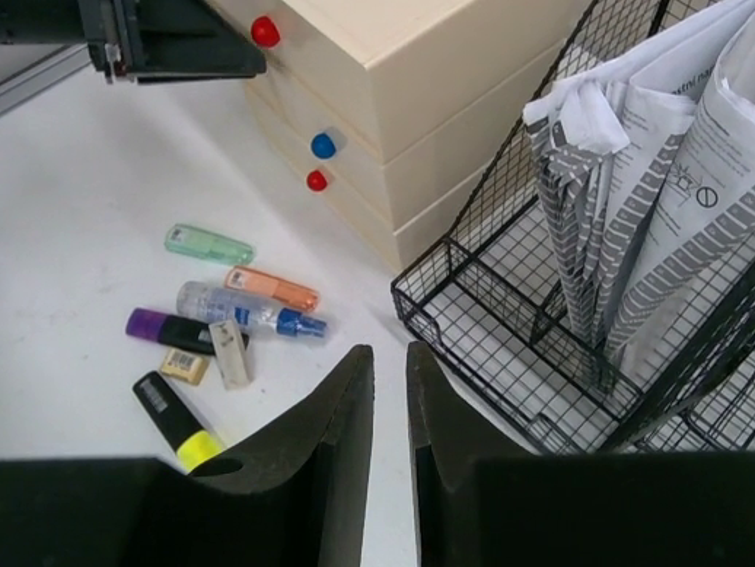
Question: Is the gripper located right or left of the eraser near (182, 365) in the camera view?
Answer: Right.

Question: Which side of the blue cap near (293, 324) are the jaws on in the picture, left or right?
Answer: Right.

